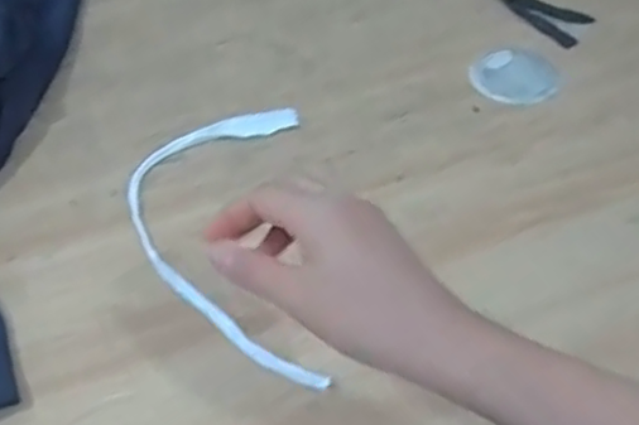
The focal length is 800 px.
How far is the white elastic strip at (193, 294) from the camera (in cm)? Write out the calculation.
Opposite edges: (283, 108), (317, 390)
True size ≈ 19.3 cm
Size in the image = √((317 − 283)² + (390 − 108)²) = 284 px
Depth = focal length × true size / size in the image = 800 × 19.3 / 284 = 54.4 cm
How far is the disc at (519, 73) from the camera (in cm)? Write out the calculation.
Opposite edges: (468, 77), (558, 77)
True size ≈ 7.1 cm
Size in the image = 558 − 468 = 90 px
Depth = focal length × true size / size in the image = 800 × 7.1 / 90 = 63.1 cm
